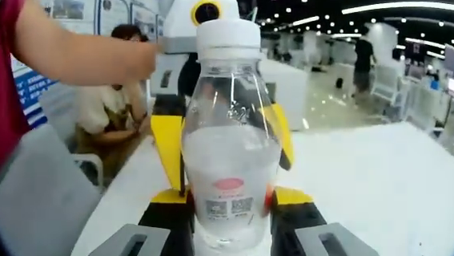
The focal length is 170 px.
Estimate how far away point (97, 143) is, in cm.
59.4
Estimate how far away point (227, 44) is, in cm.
7.0
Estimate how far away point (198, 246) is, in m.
0.19
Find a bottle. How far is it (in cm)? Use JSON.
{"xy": [231, 131], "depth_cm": 7.1}
